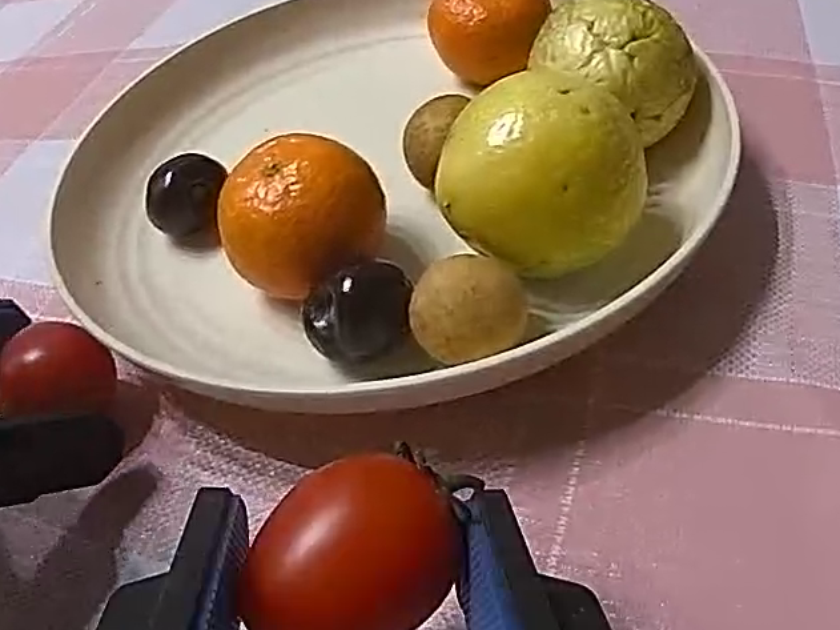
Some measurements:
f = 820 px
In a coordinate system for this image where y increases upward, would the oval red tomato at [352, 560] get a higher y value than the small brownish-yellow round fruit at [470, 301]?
no
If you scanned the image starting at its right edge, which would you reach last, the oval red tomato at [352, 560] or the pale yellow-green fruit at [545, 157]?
the oval red tomato
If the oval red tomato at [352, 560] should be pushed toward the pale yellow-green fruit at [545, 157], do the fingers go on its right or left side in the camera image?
left
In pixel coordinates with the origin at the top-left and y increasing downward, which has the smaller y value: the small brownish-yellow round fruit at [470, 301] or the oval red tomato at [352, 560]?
the small brownish-yellow round fruit
